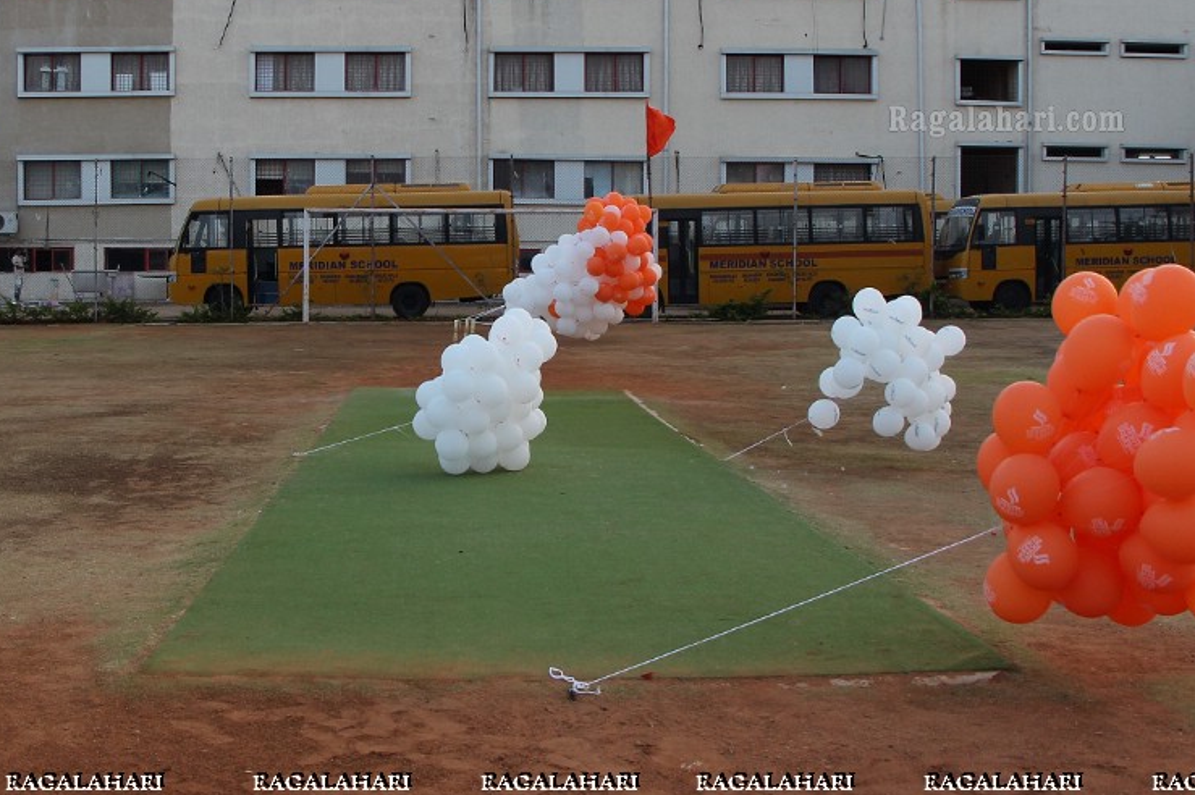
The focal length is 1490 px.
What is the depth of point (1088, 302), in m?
5.562
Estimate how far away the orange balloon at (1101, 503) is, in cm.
512.9
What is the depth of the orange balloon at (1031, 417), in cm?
543.8
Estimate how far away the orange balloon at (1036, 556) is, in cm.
523.4
